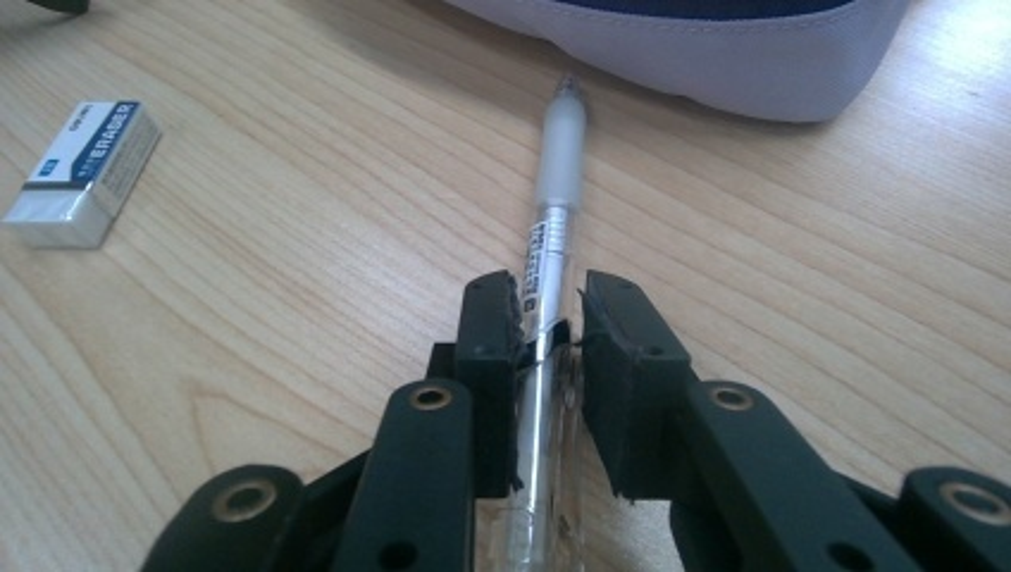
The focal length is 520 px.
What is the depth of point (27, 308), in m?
0.121
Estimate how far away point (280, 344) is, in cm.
11.5
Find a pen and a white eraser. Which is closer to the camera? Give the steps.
Pen: pixel (528, 518), depth: about 7.7 cm
White eraser: pixel (75, 191), depth: about 12.5 cm
Compare the depths: 7.7 < 12.5
Answer: pen
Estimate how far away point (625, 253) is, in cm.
12.7
